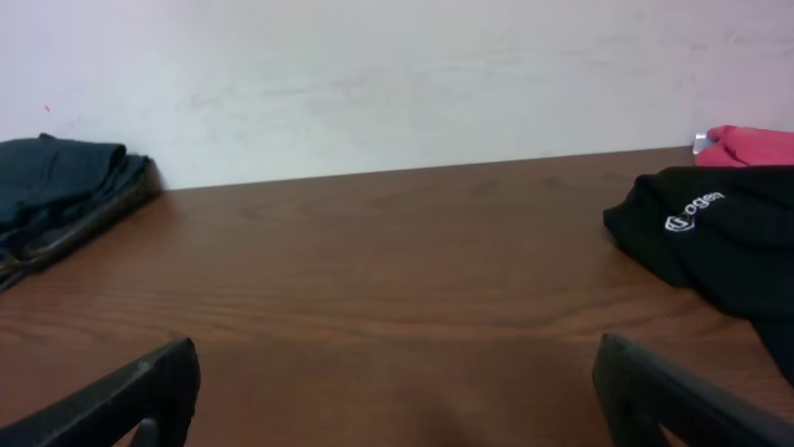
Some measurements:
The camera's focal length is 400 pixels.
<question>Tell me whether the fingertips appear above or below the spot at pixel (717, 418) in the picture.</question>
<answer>In the picture, the fingertips are above the spot at pixel (717, 418).</answer>
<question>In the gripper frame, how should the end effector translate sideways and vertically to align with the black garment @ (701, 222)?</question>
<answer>Move 24.9 centimeters to the right and 6.4 centimeters down.</answer>
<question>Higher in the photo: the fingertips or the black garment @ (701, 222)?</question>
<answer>In the photo, the black garment @ (701, 222) appears higher than the fingertips.</answer>
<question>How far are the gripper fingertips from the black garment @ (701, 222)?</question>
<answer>It measures 34.2 centimeters.</answer>
